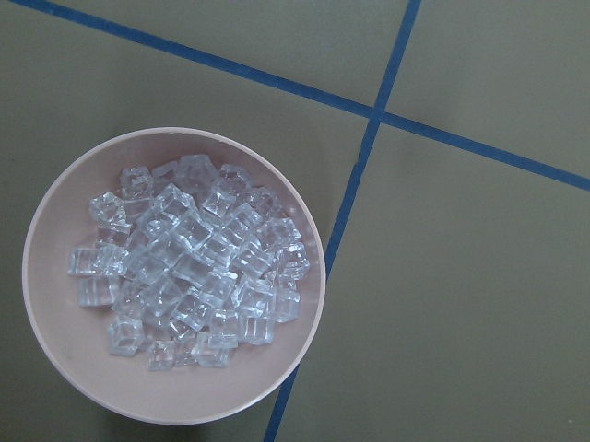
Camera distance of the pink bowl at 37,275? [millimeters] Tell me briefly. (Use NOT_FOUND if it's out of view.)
293 mm or so.
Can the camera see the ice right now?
Yes
